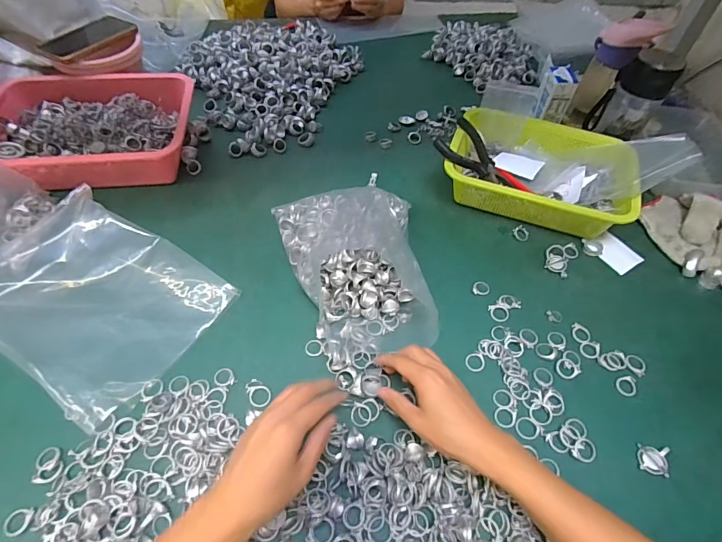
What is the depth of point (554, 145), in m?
0.591
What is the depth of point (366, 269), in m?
0.505
